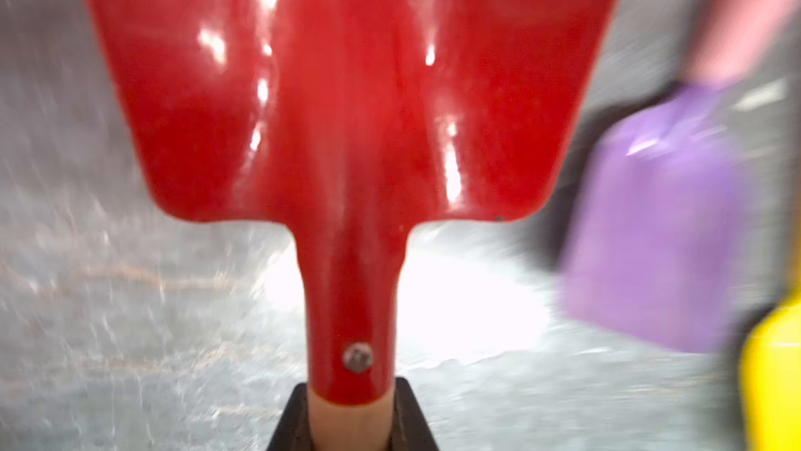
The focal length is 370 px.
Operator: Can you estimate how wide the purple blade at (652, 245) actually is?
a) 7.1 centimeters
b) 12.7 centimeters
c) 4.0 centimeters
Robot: a
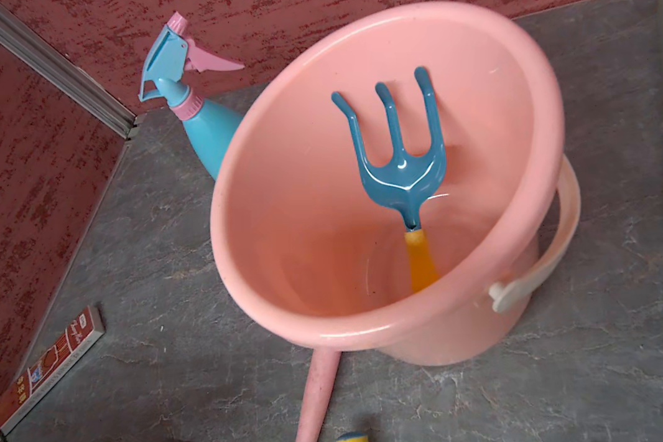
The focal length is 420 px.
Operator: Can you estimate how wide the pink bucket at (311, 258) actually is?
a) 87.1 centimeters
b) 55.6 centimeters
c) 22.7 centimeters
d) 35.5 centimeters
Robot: c
